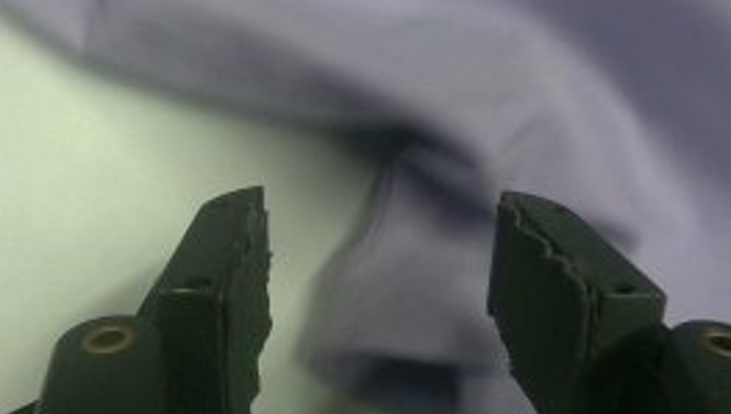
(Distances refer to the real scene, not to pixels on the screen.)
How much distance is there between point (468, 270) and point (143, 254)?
7.3 cm

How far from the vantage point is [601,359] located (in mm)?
76

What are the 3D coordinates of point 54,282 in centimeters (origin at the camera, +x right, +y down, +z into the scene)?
(-6.6, 1.6, 12.2)

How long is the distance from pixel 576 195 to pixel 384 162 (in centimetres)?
5.7

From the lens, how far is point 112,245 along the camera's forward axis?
130 mm

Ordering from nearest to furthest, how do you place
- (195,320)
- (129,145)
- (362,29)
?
(195,320) < (129,145) < (362,29)

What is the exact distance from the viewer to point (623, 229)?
175mm

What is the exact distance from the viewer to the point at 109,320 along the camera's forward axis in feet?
0.23

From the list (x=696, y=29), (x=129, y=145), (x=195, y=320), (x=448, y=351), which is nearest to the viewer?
(x=195, y=320)

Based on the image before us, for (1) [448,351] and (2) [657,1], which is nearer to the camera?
(1) [448,351]

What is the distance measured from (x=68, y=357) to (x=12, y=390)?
6.1 cm

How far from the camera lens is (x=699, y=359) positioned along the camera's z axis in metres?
0.07

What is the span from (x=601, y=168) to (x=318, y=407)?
0.356 ft

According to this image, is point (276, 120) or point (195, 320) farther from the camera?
point (276, 120)

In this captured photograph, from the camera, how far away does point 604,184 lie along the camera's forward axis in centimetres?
17.7

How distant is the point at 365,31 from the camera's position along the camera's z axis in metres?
0.17

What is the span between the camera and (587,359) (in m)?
0.08

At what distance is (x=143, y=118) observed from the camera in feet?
0.49

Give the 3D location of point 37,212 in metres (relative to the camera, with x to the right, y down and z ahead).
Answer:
(-0.073, 0.001, 0.130)

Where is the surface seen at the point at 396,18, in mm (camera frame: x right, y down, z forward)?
(8, -54, 174)

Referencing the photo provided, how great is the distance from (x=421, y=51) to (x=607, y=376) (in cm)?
11.5

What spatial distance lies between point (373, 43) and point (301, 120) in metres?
0.03
